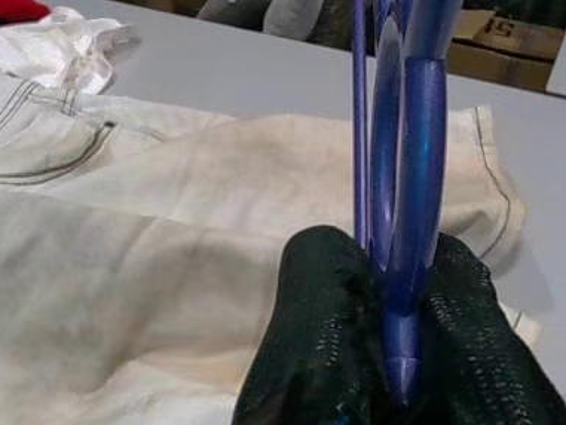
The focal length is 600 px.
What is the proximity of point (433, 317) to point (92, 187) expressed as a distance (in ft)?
1.08

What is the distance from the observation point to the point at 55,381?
0.968 feet

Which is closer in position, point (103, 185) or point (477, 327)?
point (477, 327)

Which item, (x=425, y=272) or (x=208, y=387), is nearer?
(x=425, y=272)

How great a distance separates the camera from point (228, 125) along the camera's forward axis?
1.441 ft

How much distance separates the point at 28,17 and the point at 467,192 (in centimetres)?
60.7

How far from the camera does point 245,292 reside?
0.30 m

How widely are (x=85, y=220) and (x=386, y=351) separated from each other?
0.868 ft

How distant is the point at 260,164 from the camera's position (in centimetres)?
40.0

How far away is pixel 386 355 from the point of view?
69 millimetres

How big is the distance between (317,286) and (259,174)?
12.51 inches

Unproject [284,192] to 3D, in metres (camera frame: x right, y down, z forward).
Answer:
(0.001, -0.012, 0.378)

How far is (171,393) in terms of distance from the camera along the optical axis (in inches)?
9.79

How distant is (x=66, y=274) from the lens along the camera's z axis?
11.84 inches

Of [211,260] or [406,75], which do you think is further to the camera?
[211,260]

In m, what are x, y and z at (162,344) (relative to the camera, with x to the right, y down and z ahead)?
(-0.059, 0.065, 0.303)

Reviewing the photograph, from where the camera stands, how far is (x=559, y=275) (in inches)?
14.99

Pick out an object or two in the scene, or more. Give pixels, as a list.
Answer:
- hanger (392, 158)
